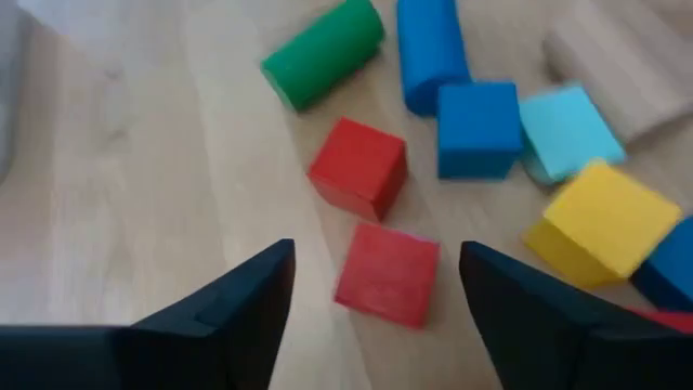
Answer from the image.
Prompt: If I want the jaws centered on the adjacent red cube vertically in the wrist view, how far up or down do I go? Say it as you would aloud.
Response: Up by two centimetres

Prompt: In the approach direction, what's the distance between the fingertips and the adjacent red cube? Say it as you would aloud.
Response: Three centimetres

